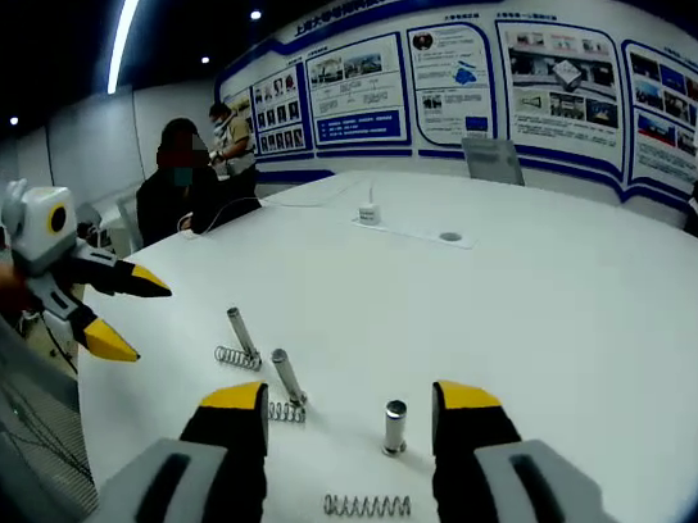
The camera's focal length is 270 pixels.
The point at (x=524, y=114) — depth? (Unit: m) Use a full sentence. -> In camera coordinates, the point at (x=524, y=114) has a depth of 1.444 meters.
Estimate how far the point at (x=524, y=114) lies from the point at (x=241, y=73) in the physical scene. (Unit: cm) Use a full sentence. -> Measured in 3D, the distance from the point at (x=241, y=73) to the point at (x=524, y=114) is 376.5 centimeters.
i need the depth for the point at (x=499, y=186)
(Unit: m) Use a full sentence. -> Measured from the camera, the point at (x=499, y=186) is 0.808 meters away.
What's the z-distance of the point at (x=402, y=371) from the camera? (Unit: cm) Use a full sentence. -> From the lens, the point at (x=402, y=371) is about 21.9 centimeters away.
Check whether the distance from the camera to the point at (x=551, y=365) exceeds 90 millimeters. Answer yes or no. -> yes
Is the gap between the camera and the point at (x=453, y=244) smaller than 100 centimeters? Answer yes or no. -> yes
